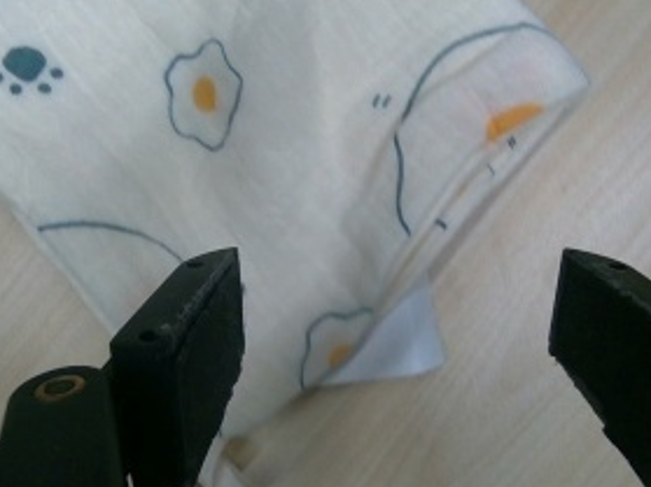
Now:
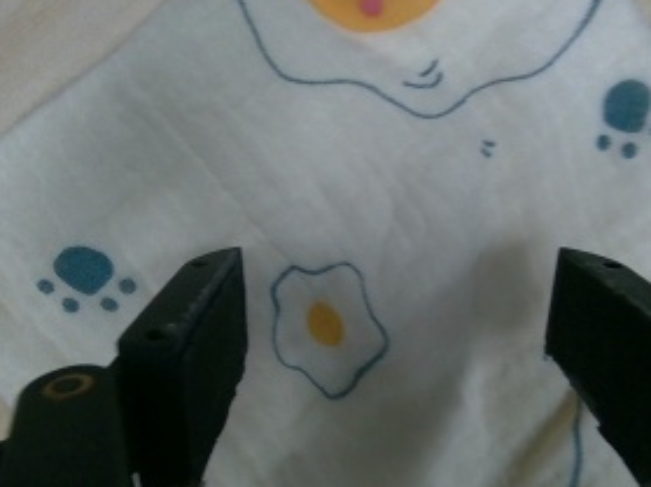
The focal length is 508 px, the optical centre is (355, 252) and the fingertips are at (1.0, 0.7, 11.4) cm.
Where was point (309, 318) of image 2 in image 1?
[194, 93]
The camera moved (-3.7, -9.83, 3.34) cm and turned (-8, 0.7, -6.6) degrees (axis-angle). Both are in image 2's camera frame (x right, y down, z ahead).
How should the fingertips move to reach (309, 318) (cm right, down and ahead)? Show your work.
Same point in image 1: (194, 93)
Lens distortion: small
Without the rotation = (194, 93) rotated by (8, -0.7, 6.6) degrees = (202, -9)
Disparity in y = -9 - 318 = -327 px
Pixels from centre = -9 - 252 = -261 px
Depth = (focal length * move down - pixels from centre * move ahead) / disparity = (508 * (-9.83) - (-261) * 3.34) / (-327) = (-4993.64 - (-871.74)) / (-327) = -4121.9 / (-327) = 12.6 cm
Right of the camera = (x - centre x) * depth / focal length = (309 - 355) * 12.6 / 508 = -1.1 cm
Down from the camera = (y - centre y) * depth / focal length = (318 - 252) * 12.6 / 508 = 1.6 cm
From the fingertips = (right, down, depth) - fingertips = (-1.1, 1.6, 12.6) - (1.0, 0.7, 11.4) = (-2.1, 0.9, 1.2) cm
Would the fingertips close on that exact spot? maybe
